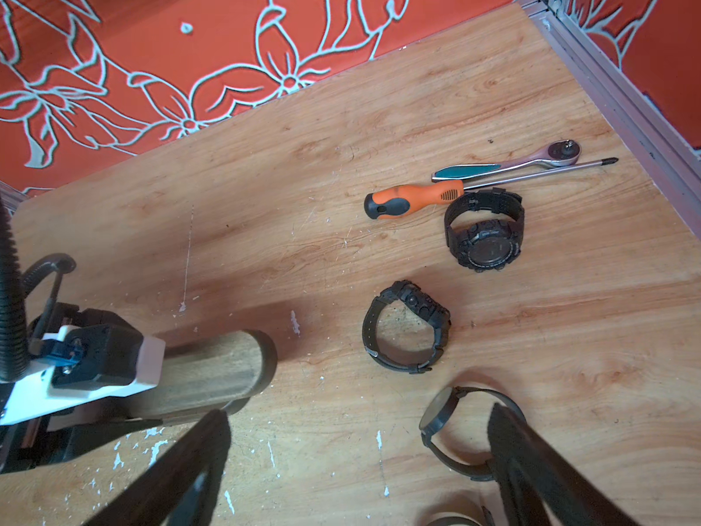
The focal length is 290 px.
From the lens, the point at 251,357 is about 22.1 cm away.
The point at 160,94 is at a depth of 57.0 cm.
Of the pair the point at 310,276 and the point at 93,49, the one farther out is the point at 93,49.
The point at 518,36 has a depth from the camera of 40.9 cm.
